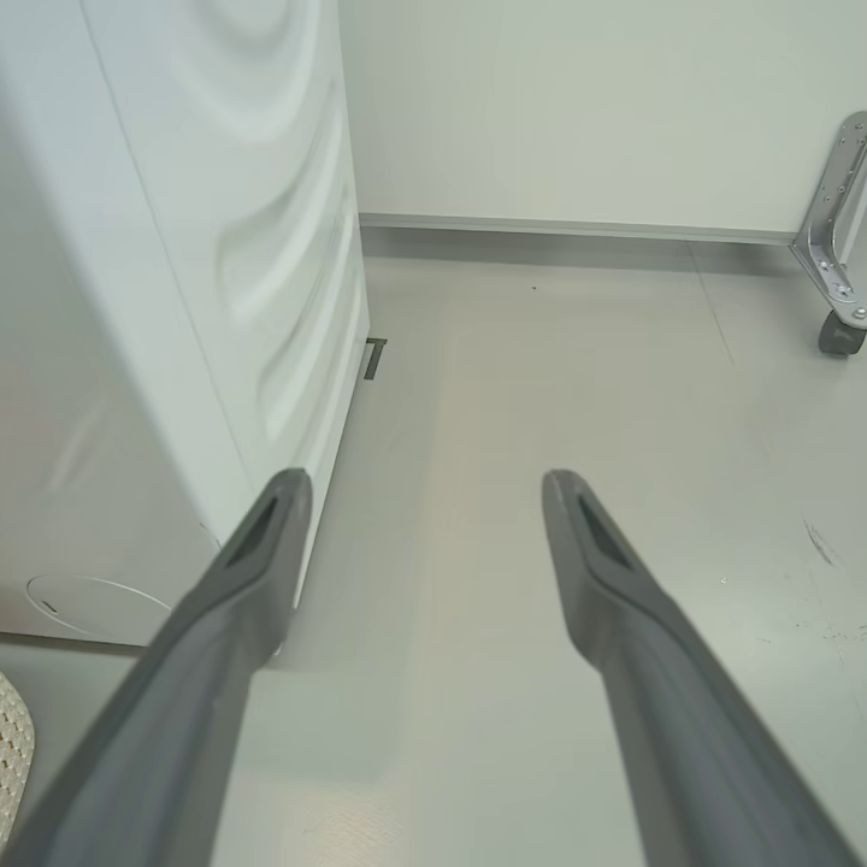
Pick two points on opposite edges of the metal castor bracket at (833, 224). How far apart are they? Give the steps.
Real size ≈ 25.3 cm
Edge pixels: (833, 145), (834, 354)
Size in the image = sqrt((834 - 833)^2 + (354 - 145)^2) = 209 px
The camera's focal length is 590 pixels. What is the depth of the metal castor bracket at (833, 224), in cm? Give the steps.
Depth = focal length * real size / size in the image = 590 * 25.3 / 209 = 71.4 cm
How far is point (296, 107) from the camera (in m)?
0.431
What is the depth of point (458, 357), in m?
0.742
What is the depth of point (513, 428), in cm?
65.5
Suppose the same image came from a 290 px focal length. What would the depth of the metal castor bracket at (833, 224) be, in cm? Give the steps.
Depth = focal length * real size / size in the image = 290 * 25.3 / 209 = 35.1 cm
